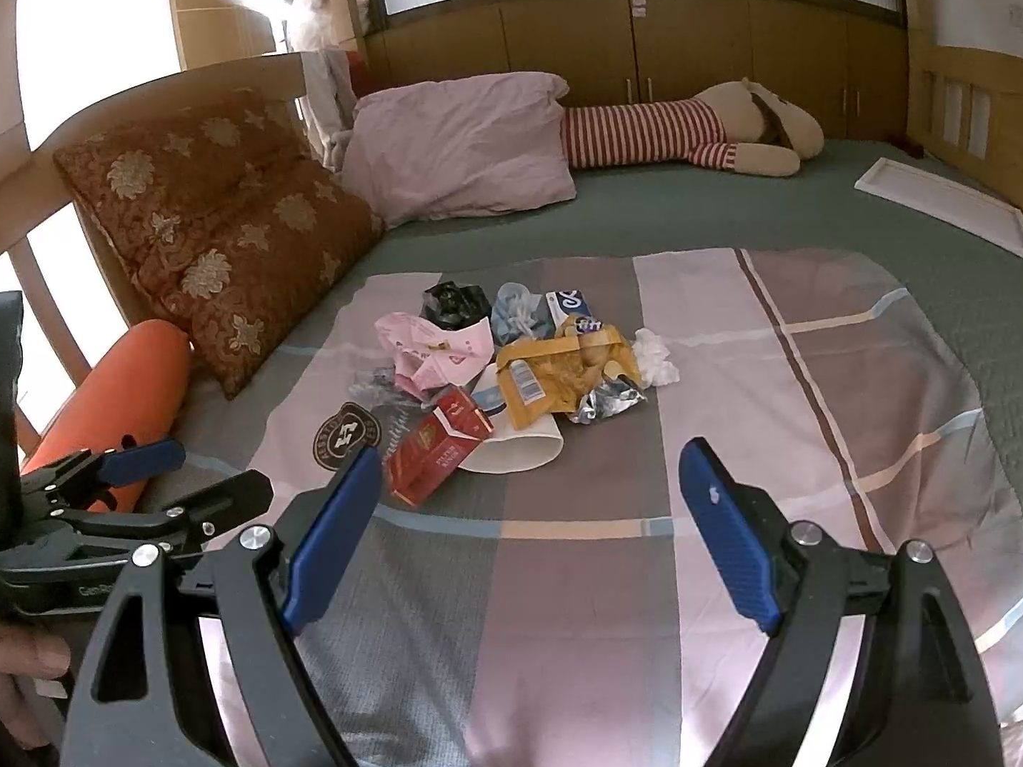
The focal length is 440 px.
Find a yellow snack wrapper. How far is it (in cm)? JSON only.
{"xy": [541, 376], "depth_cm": 34.1}
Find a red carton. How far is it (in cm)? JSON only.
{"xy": [438, 444], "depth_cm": 30.2}
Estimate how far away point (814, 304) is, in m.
0.444
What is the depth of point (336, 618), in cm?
23.8
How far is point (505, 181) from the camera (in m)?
0.792
